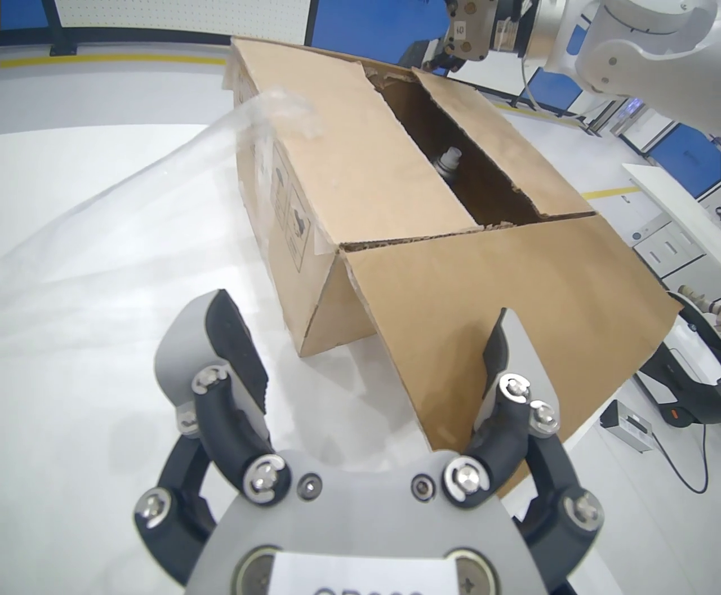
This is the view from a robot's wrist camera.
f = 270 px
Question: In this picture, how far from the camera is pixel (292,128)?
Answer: It's about 16.1 cm away.

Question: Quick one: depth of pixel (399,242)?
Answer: The camera is 14.0 cm from pixel (399,242).

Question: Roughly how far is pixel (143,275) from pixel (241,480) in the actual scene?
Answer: Straight line: 27.5 cm.

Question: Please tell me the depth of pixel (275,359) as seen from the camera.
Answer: Depth: 25.3 cm.

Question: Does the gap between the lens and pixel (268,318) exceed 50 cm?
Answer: no

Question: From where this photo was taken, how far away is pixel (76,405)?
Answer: About 18.7 cm from the camera.

